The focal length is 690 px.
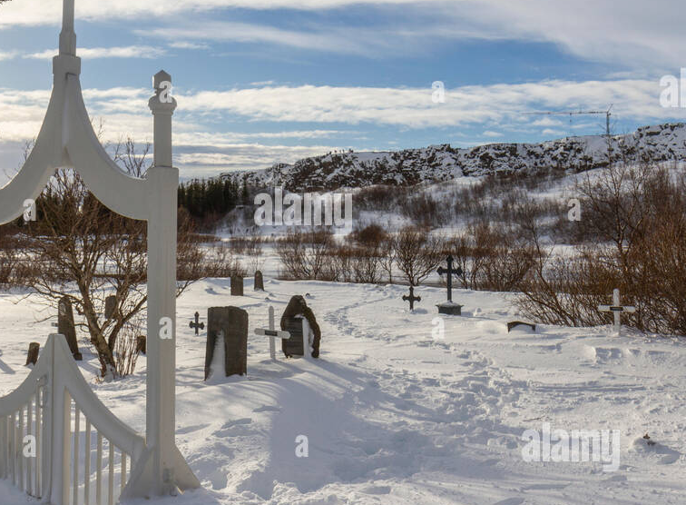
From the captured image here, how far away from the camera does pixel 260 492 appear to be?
4.58 meters

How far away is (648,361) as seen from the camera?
350 inches

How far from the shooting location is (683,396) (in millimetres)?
7452

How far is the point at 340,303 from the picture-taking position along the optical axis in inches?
740

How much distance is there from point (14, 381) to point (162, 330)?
30.2ft

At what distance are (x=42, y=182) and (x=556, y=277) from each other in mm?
13125

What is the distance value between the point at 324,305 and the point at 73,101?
14046 millimetres

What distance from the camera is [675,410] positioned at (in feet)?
23.2

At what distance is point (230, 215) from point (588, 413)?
65434 millimetres

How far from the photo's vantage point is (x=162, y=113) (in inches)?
163

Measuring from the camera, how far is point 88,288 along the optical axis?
1128 centimetres

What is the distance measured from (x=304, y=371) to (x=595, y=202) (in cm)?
901

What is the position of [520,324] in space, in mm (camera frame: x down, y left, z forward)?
(1196, -2920, 11653)

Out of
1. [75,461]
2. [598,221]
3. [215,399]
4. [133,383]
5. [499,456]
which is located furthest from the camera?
[598,221]

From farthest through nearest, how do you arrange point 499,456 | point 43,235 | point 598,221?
1. point 598,221
2. point 43,235
3. point 499,456

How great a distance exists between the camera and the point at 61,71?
4.73 metres

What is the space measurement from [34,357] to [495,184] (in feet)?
213

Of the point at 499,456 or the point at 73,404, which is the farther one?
the point at 499,456

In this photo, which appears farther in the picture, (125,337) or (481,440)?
(125,337)

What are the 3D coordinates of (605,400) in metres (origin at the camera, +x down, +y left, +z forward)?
(1.57, -2.78, 7.53)

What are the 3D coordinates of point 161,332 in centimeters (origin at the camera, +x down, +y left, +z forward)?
(48, 109, 409)

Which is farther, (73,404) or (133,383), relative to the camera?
(133,383)

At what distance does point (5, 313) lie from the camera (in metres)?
20.9
